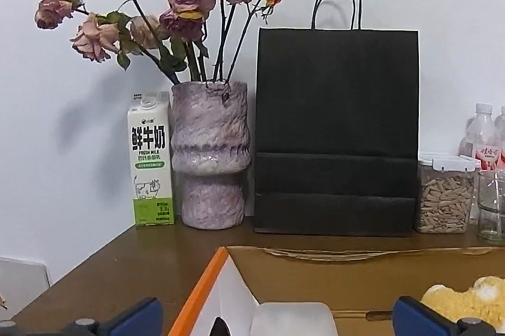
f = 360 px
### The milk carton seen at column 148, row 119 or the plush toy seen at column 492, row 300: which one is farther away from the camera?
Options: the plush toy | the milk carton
the milk carton

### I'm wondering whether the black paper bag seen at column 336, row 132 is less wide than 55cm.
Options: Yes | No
Yes

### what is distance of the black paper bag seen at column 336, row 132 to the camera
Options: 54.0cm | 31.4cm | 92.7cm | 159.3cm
54.0cm

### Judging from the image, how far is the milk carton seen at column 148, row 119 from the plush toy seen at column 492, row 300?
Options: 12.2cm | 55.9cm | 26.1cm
55.9cm

